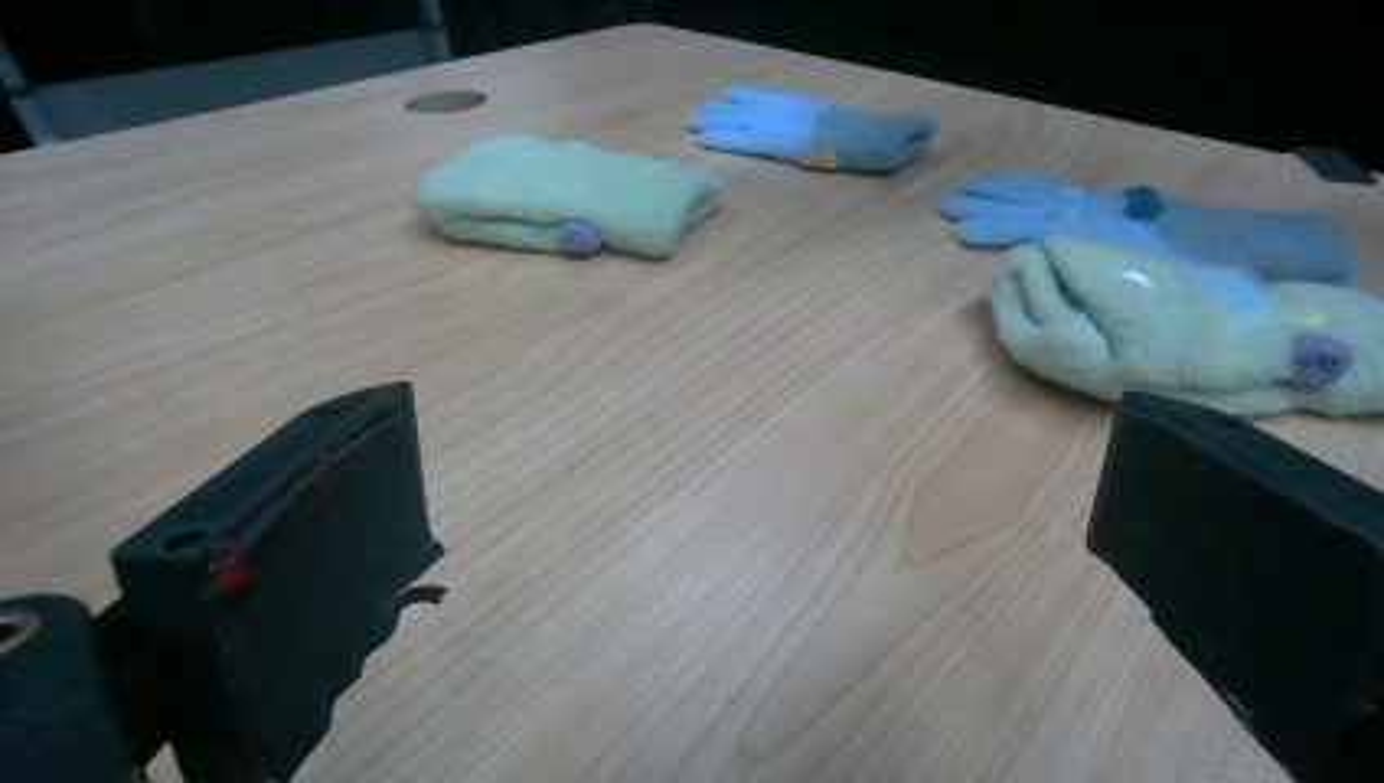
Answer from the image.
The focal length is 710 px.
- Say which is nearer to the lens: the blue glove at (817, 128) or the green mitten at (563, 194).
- the green mitten
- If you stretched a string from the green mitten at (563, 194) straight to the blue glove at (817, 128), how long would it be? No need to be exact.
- around 15 centimetres
